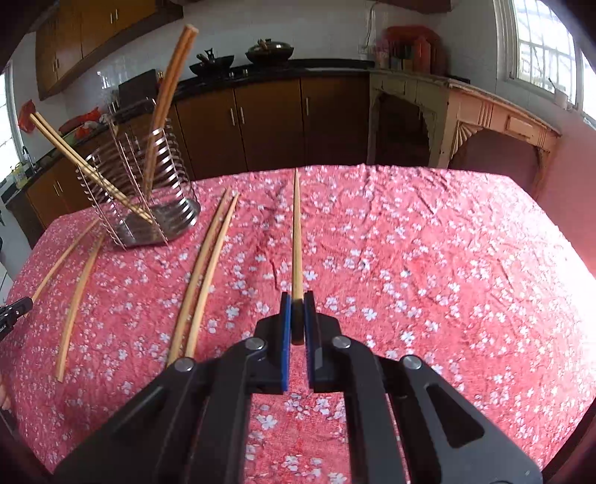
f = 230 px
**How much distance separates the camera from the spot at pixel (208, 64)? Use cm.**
About 102.4 cm.

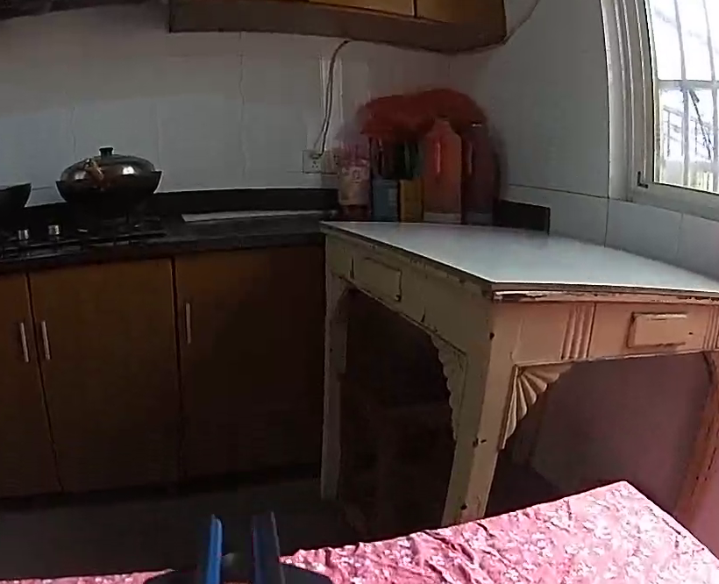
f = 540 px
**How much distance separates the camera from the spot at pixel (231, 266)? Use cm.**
About 138.0 cm.

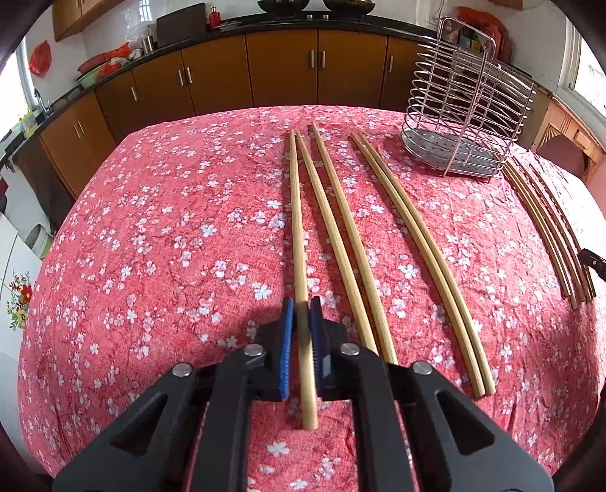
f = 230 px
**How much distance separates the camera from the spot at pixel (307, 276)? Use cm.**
About 14.2 cm.

